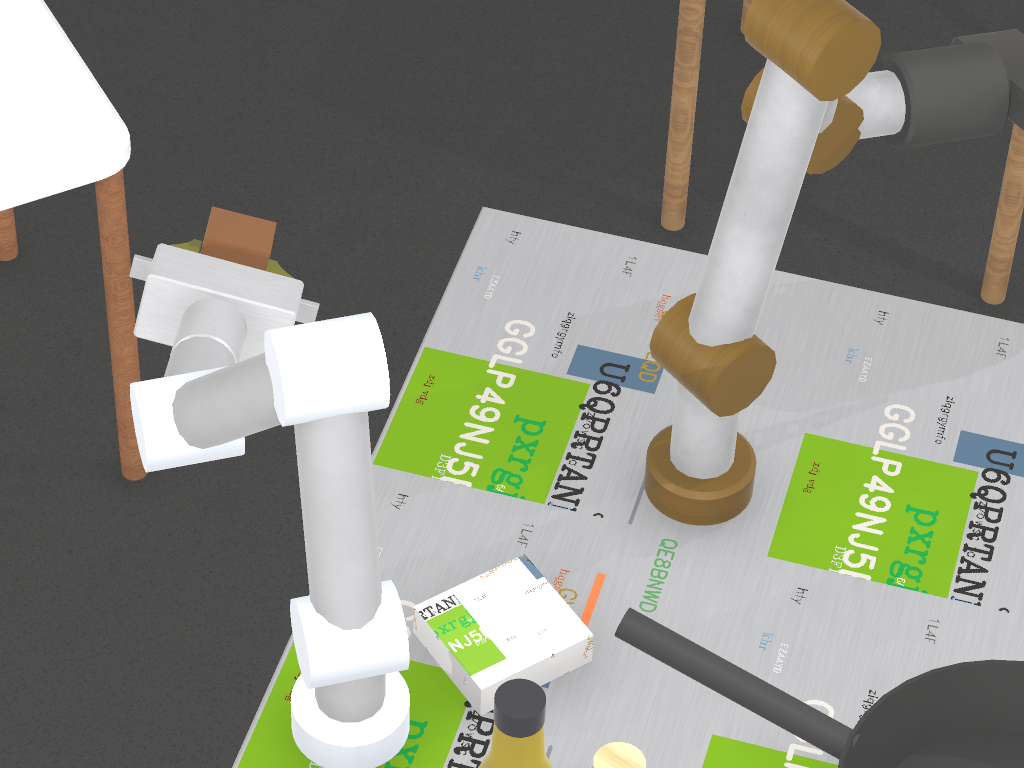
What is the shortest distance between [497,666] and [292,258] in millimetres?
1500

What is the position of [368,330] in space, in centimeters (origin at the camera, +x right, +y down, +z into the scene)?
(-8.7, -3.2, 181.3)

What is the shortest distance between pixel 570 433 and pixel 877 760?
0.367 meters

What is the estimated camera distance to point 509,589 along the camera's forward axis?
2.052 meters

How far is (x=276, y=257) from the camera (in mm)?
3446

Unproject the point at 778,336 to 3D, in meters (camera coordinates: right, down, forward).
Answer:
(0.202, -0.036, 2.275)

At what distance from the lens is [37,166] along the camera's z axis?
9.360ft

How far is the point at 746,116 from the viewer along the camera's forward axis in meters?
2.143

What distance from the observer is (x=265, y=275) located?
2103mm

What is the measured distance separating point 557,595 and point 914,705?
25.3cm

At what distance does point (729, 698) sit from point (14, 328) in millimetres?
1572

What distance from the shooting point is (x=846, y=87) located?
1.911 meters

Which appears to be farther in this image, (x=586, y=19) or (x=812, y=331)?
(x=586, y=19)

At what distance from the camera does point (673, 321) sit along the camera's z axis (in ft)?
6.736

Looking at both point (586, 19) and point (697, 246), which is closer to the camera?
point (697, 246)

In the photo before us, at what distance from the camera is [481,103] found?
3.649 meters

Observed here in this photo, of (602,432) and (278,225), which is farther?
(278,225)
